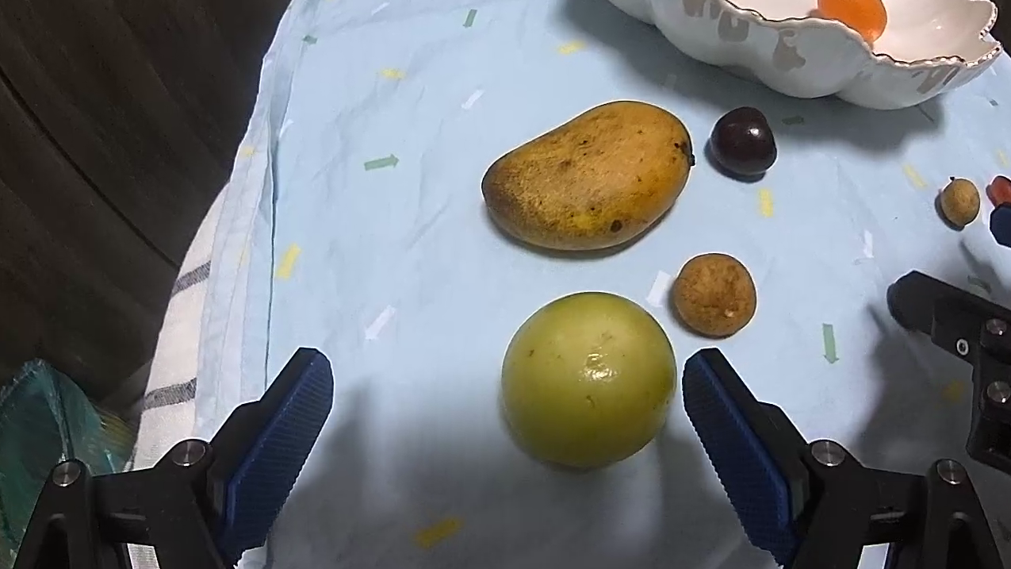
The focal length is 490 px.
If the camera moved only as far as the round green fruit at 587,380 is away, would it still fall short of the dark plum?
A. yes B. no
A
Because of the dark plum, which side of the frame is the risky lane, right or left?
A. right B. left
A
To slide the dark plum until it touches the round green fruit at 587,380, which way, left or right, must the dark plum be pushed as seen in the image?
A. right B. left
B
Starting at the camera, which would the arm touch after the longer straight move, the dark plum or the round green fruit at 587,380?
A. the dark plum B. the round green fruit
A
With x growing to the right, is centre_x minus the small brown fruit at 714,294's x greater than zero?
A. yes B. no
B
